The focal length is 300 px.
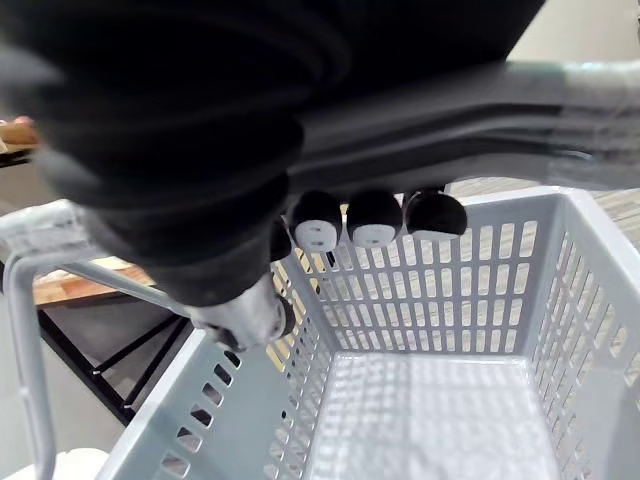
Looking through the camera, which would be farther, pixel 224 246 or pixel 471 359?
pixel 471 359

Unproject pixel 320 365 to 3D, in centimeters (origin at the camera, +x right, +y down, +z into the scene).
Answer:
(1.0, 13.5, 35.8)

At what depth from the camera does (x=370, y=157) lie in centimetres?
8.1

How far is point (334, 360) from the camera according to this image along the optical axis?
0.384 metres

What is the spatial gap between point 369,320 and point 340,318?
3.3 centimetres

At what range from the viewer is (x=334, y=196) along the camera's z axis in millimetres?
97

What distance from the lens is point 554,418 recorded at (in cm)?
23.9

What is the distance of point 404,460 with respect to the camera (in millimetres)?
295

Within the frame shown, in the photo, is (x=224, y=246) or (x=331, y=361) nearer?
(x=224, y=246)

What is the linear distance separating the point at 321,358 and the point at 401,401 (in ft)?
0.320

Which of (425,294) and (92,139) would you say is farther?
(425,294)

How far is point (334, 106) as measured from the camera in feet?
0.228

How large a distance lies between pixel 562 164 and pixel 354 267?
9.46 inches

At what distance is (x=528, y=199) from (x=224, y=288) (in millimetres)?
233

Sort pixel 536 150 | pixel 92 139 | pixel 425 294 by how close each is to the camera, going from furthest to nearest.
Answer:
pixel 425 294
pixel 536 150
pixel 92 139

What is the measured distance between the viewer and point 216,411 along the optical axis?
0.210 metres

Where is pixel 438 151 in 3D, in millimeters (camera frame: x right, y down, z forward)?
(33, -26, 78)

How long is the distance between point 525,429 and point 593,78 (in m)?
0.317

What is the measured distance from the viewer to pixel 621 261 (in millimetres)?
149

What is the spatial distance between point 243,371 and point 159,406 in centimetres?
6.8

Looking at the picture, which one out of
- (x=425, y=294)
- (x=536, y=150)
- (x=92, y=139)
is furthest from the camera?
(x=425, y=294)

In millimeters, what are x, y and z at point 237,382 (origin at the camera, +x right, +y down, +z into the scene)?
(-56, 99, 228)

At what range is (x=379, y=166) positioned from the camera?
0.084 m
